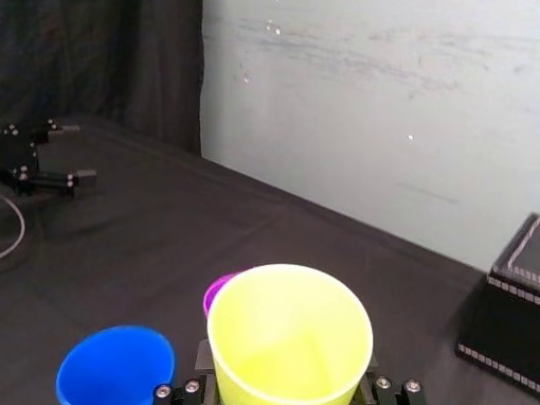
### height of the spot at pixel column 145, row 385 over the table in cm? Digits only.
4

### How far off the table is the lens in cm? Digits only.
27

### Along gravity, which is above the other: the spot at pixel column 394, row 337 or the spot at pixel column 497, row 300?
spot at pixel column 497, row 300

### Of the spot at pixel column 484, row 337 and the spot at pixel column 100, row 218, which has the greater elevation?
spot at pixel column 484, row 337

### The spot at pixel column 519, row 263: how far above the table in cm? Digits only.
10

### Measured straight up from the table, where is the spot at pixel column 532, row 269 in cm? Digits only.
10

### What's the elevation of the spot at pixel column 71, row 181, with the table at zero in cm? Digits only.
9

